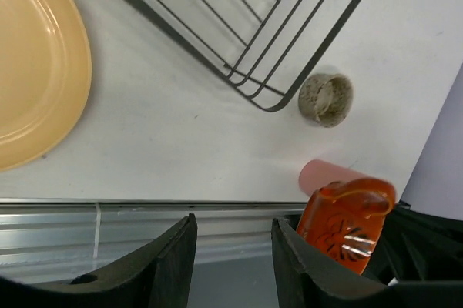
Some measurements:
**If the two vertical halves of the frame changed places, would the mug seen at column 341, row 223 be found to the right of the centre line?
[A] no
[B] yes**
[A] no

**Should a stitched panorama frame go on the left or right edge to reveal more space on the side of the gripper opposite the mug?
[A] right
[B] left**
[B] left

